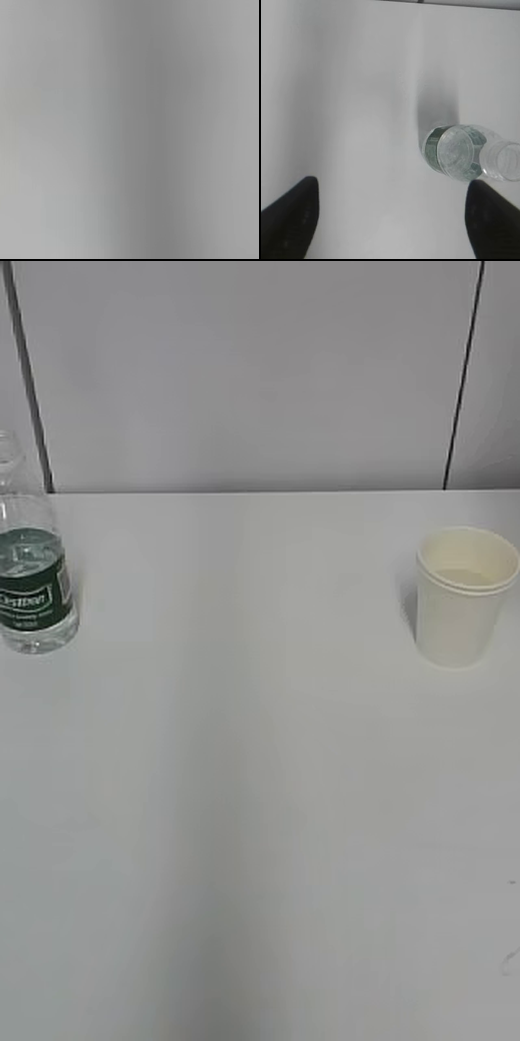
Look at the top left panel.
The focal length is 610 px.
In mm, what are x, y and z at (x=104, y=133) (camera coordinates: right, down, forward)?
(-15, 2, 377)

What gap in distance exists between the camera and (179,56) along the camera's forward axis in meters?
0.39

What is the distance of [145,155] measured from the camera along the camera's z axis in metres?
0.38

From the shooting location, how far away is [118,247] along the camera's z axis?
37.0cm

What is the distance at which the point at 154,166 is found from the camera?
37.7cm

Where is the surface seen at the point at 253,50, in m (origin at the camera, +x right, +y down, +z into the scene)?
(0.079, -0.051, 0.392)

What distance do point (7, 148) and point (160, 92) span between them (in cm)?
10.1

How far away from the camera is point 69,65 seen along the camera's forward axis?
379 millimetres

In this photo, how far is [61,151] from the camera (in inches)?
14.67

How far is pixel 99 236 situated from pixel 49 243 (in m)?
0.03

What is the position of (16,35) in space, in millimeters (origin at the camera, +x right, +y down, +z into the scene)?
(-70, -58, 378)

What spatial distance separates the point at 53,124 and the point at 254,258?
15.0cm

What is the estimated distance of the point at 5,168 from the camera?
0.37 metres

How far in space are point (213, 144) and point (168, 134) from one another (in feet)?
0.10

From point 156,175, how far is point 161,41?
8.5 centimetres

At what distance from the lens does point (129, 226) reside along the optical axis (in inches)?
14.63

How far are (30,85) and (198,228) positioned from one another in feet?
0.45

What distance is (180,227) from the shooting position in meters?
0.38
